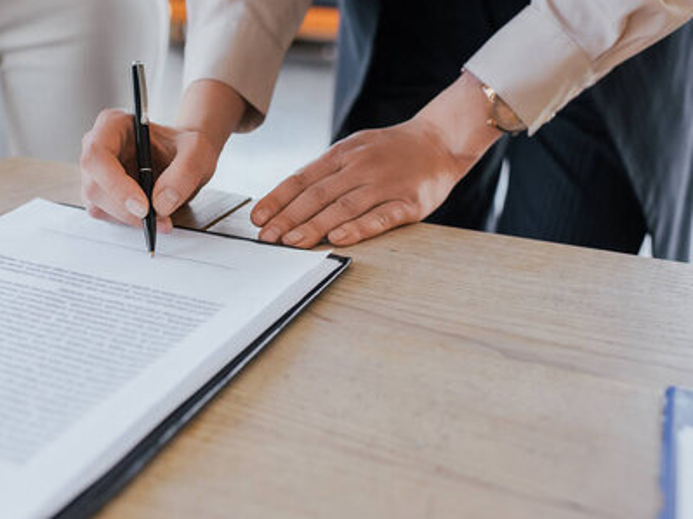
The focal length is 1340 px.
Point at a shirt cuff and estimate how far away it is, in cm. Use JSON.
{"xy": [534, 66], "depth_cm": 98.1}
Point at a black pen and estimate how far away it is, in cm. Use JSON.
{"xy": [145, 153], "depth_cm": 89.4}
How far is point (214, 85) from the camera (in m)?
1.05
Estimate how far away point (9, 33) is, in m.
1.24
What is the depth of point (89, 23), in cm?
123.2
